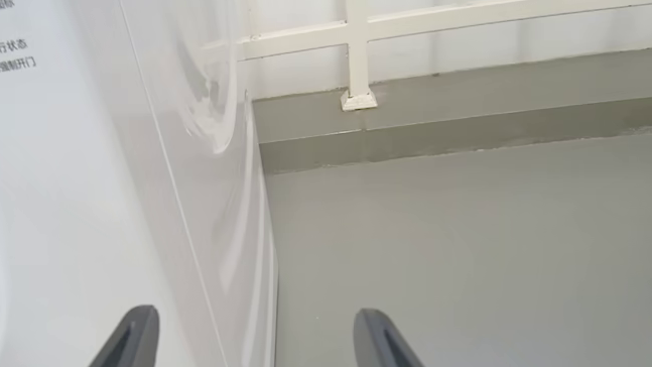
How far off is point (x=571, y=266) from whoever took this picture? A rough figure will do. 71 cm
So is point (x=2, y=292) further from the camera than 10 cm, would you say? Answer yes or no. yes
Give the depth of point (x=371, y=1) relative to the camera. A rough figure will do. 96 cm
